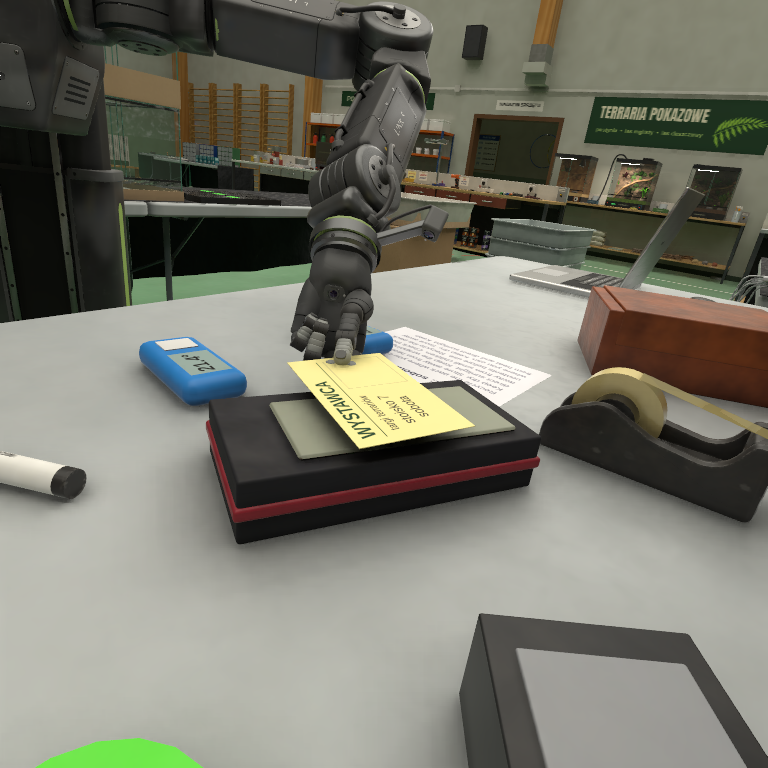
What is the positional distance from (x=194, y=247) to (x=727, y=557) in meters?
3.02

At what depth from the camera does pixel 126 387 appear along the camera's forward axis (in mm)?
422

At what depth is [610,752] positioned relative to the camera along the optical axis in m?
0.14

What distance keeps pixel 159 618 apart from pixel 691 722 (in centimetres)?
20.3

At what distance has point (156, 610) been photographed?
22.3 cm

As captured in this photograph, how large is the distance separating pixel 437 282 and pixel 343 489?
790 millimetres

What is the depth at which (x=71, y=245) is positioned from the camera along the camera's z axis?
818 millimetres

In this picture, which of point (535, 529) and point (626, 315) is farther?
point (626, 315)

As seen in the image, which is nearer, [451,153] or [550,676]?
[550,676]

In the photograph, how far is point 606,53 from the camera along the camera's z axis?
812.9 centimetres

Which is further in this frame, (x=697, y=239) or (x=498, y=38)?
(x=498, y=38)

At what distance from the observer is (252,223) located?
3161 mm

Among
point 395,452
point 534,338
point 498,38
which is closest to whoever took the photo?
point 395,452

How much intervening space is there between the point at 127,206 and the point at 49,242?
1.05 metres

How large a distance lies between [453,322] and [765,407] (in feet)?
1.27

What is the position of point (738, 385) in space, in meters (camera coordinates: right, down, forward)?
(0.389, 0.002, 0.552)

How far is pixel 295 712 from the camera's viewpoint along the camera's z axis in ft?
0.62

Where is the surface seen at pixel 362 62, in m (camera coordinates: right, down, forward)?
(-0.027, -0.405, 0.634)

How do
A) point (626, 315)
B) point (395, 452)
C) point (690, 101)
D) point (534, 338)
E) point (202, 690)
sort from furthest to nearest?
point (690, 101) → point (534, 338) → point (626, 315) → point (395, 452) → point (202, 690)

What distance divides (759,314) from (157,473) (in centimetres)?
68.9

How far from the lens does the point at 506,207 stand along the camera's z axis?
222.08 inches

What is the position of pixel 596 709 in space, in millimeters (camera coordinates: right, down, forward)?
(65, 100, 155)

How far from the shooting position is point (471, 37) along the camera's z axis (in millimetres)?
9085
